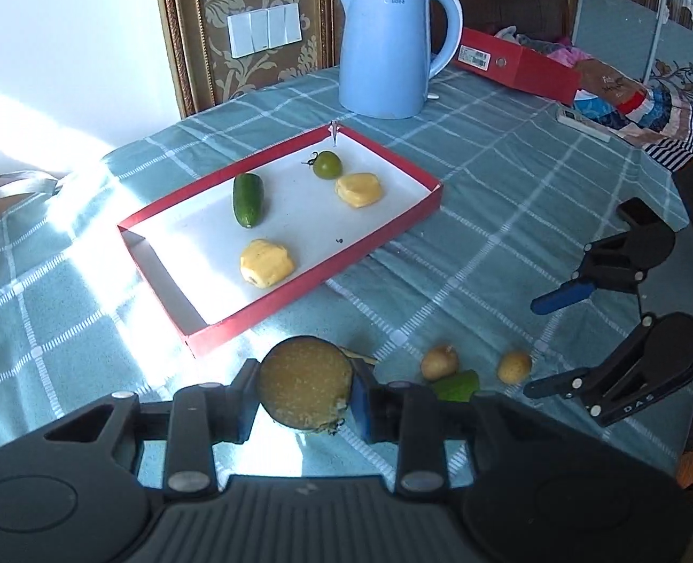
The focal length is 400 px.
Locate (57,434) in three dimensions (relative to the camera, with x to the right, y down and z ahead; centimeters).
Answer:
(-6.2, 3.4, 6.6)

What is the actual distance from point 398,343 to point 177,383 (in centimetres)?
18.7

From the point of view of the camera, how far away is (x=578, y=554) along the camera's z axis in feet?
0.133

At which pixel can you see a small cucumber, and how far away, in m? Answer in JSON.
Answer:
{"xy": [248, 200], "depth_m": 0.400}

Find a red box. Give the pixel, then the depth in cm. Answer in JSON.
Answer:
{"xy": [520, 62], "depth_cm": 65.8}

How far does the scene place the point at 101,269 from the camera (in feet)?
1.197

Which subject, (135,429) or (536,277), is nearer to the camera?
(135,429)

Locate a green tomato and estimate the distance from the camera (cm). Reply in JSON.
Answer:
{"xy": [327, 165], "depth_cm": 45.7}

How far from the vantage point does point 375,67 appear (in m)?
0.551

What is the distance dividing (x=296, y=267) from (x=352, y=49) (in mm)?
391

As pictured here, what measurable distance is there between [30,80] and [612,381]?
84.4 centimetres

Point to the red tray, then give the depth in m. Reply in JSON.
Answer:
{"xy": [310, 282], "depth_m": 0.349}

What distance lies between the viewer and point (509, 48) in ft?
2.164

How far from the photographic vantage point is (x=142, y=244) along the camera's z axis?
38.9 cm

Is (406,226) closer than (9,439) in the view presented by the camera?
No

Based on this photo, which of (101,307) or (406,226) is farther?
(406,226)

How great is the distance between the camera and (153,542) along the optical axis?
43 millimetres

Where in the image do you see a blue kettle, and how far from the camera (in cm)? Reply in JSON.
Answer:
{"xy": [385, 40], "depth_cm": 52.0}

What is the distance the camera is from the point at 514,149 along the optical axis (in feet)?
1.858

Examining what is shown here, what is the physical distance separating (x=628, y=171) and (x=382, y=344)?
0.600 m

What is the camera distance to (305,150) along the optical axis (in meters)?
0.499

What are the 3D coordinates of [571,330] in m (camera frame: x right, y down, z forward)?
(0.224, 0.049, 0.349)
